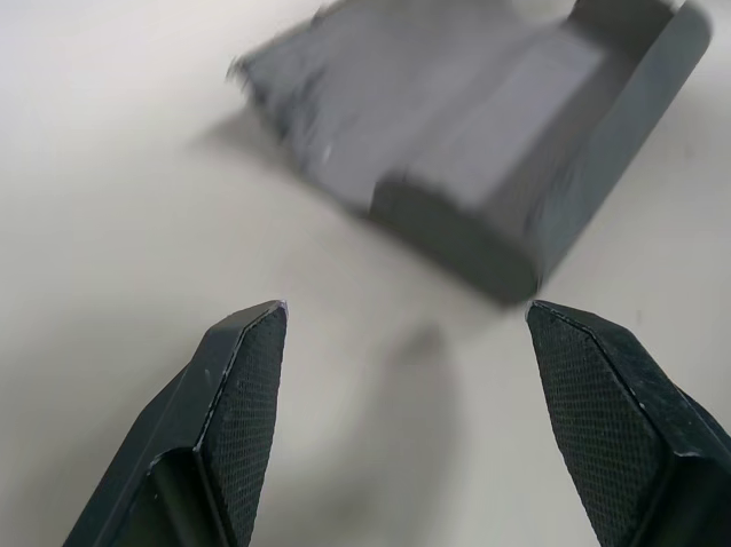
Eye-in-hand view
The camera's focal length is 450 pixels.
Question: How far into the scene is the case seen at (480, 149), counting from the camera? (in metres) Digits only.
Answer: 0.166

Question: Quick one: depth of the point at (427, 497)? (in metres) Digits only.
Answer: 0.100

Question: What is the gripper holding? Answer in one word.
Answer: Nothing

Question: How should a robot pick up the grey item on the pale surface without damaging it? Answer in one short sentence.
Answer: Grip one of its raised sides gently, so that it doesn't bend or get crushed.

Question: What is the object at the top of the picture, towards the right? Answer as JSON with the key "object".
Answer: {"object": "grey open container with a flap"}

